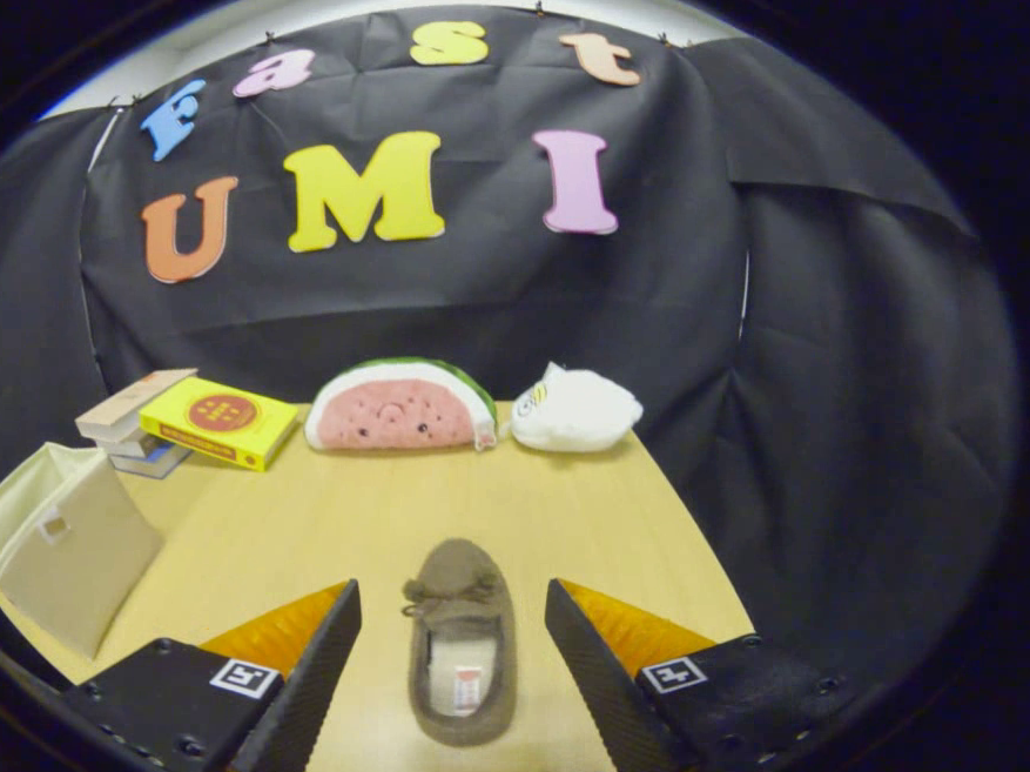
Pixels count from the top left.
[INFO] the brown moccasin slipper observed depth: 25.1 centimetres
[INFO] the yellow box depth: 54.8 centimetres
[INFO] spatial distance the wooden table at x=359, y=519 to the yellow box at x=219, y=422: 33.9 centimetres
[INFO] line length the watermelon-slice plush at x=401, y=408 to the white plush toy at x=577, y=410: 25.7 centimetres
